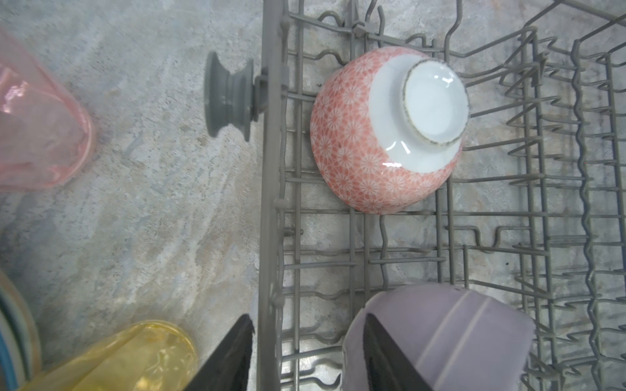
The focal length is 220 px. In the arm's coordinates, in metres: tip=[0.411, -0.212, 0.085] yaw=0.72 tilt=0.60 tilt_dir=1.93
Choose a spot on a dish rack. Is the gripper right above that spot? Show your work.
Dish rack: at (546, 86)
Going straight down, the gripper lands at: (283, 284)
Offset right in the picture ≈ 0.293 m
Offset up in the picture ≈ 0.183 m
Picture right, in the arm's axes = (cos(yaw), sin(yaw)) = (cos(0.72), sin(0.72)) = (0.752, 0.659)
Picture up, in the arm's axes = (-sin(yaw), cos(yaw)) = (-0.659, 0.752)
Move = offset right × picture right + offset up × picture up = 0.293 × (0.752, 0.659) + 0.183 × (-0.659, 0.752) = (0.100, 0.331) m
Goal = tip + move = (0.411, -0.212) + (0.100, 0.331) = (0.511, 0.119) m
Distance to move = √(0.100² + 0.331²) = 0.346 m
Lined up (within 0.02 m)? 0.346 ≥ 0.02, so no
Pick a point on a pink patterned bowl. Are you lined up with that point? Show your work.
Pink patterned bowl: at (390, 114)
Going straight down, the gripper lands at: (283, 284)
Offset right in the picture ≈ 0.052 m
Offset up in the picture ≈ 0.098 m
Picture right, in the arm's axes = (cos(yaw), sin(yaw)) = (cos(0.72), sin(0.72)) = (0.752, 0.659)
Picture up, in the arm's axes = (-sin(yaw), cos(yaw)) = (-0.659, 0.752)
Move = offset right × picture right + offset up × picture up = 0.052 × (0.752, 0.659) + 0.098 × (-0.659, 0.752) = (-0.025, 0.108) m
Goal = tip + move = (0.411, -0.212) + (-0.025, 0.108) = (0.386, -0.104) m
Distance to move = √((-0.025)² + 0.108²) = 0.111 m
Lined up (within 0.02 m)? 0.111 ≥ 0.02, so no
